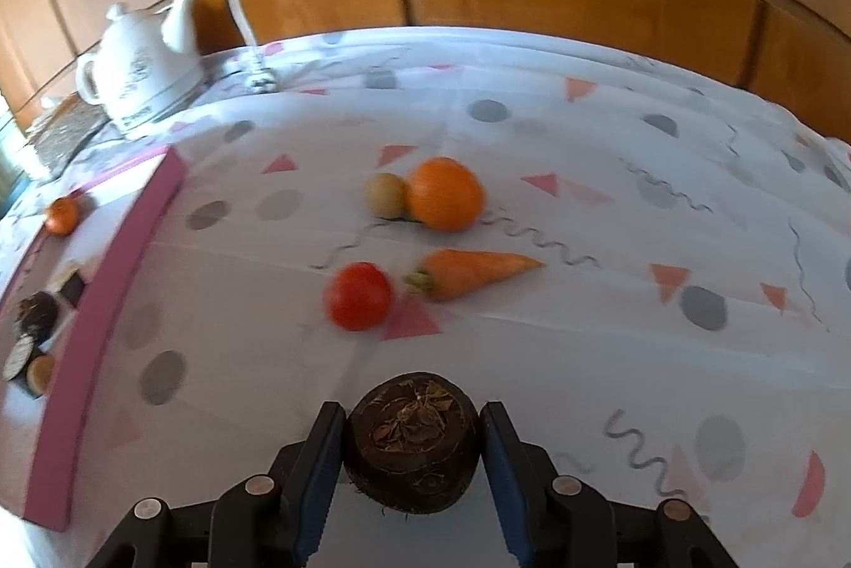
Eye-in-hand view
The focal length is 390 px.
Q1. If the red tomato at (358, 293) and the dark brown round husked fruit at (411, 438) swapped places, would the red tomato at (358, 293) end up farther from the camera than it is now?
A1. no

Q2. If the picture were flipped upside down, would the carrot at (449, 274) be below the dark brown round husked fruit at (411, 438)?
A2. yes

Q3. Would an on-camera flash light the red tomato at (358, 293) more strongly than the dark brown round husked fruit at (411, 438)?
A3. no

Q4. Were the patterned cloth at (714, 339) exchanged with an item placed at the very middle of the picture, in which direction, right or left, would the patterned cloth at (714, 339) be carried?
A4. left

